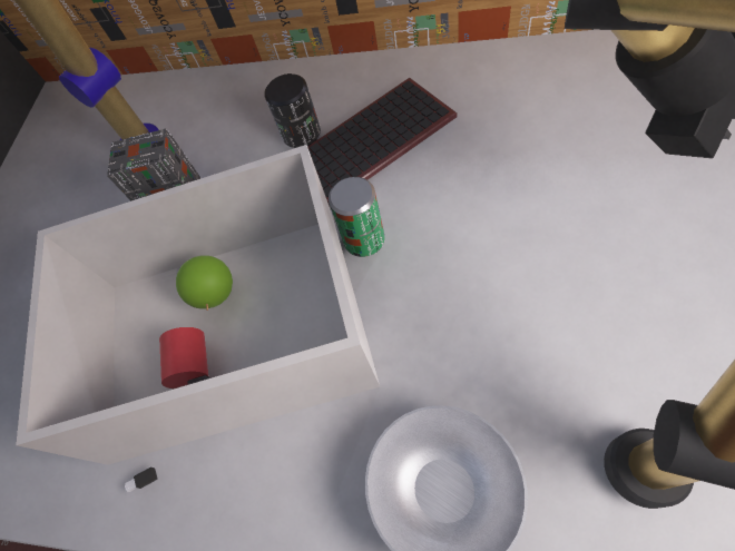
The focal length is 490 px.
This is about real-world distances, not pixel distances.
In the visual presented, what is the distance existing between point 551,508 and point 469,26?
0.812 metres

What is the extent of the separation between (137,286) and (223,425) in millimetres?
307

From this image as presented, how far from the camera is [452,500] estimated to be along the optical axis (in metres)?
0.594

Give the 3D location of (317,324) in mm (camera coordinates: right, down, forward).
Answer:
(-75, 72, 726)

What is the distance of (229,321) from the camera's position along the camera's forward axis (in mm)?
749

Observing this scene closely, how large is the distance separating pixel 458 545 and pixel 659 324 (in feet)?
1.241

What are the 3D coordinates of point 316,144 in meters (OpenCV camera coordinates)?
(-0.092, -0.234, 0.873)

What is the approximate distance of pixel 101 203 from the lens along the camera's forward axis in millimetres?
910

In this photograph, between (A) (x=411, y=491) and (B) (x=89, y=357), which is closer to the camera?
(A) (x=411, y=491)

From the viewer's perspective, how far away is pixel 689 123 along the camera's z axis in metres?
0.455

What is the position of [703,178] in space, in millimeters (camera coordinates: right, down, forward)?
(486, -141, 750)

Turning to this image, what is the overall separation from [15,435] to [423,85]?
897 millimetres

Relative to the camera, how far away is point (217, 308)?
2.501 ft

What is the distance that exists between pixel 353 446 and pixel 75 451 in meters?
0.348

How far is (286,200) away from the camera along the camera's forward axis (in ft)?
2.426

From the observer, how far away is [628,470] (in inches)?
21.94

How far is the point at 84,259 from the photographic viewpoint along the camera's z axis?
731mm

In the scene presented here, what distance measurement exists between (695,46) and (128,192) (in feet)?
2.263

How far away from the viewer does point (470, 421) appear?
58.9 centimetres
